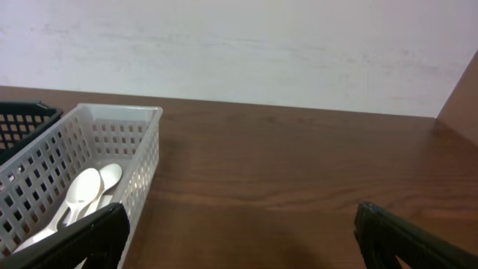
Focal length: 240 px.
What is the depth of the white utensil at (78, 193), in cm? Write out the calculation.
Real span: about 3.2 cm
Opposite edges: (70, 187), (89, 203)
Apparent span = sqrt((89 - 70)^2 + (203 - 187)^2) = 25 px
Depth = focal length * real span / apparent span = 240 * 3.2 / 25 = 30.7 cm
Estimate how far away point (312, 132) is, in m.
0.518
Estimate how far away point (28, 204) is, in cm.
25.7
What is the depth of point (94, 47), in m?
0.538
